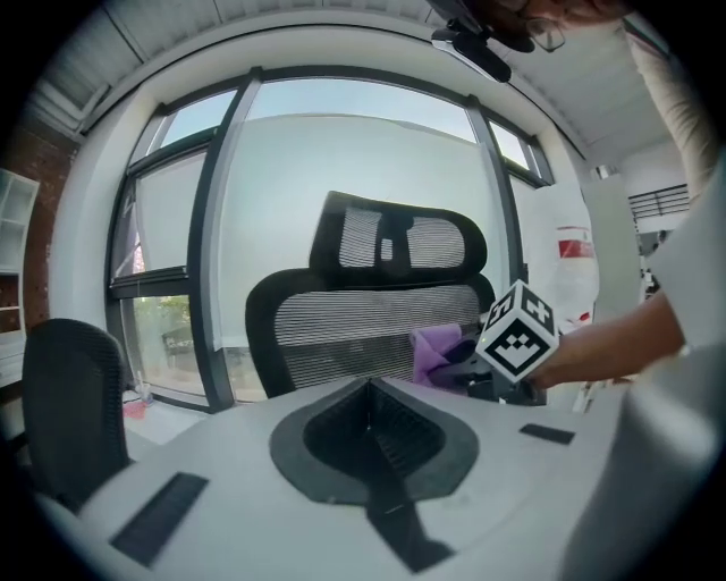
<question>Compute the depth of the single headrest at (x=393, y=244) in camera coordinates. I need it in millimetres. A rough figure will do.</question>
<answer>roughly 318 millimetres</answer>
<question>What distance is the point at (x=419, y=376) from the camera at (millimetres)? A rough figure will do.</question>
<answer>roughly 263 millimetres</answer>
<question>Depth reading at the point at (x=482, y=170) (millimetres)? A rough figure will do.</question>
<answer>roughly 874 millimetres</answer>
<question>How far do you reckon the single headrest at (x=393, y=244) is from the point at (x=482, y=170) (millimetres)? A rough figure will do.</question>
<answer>roughly 1163 millimetres</answer>
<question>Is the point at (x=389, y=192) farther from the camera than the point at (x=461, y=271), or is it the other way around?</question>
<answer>the point at (x=389, y=192)</answer>
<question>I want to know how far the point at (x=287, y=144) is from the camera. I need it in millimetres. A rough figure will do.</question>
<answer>roughly 696 millimetres</answer>
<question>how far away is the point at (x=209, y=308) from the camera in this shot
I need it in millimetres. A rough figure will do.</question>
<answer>roughly 618 millimetres</answer>
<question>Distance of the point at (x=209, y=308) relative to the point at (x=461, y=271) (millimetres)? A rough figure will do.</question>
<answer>roughly 956 millimetres</answer>
